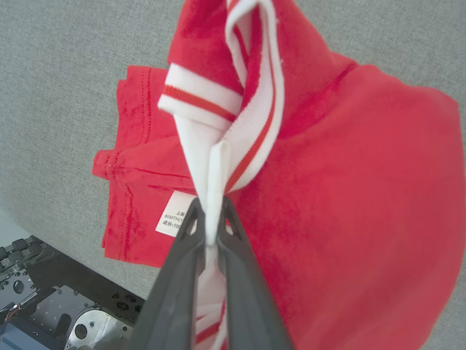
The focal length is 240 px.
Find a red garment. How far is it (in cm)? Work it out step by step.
Pixel: (349, 198)
Opposite edges: (101, 177), (464, 177)
Apparent size = 464 - 101 = 363 px
Real size ~ 26.8 cm
Distance from the camera = focal length * real size / apparent size = 240 * 26.8 / 363 = 17.7 cm
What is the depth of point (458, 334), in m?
0.166
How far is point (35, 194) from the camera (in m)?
0.221
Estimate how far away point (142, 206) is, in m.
0.188
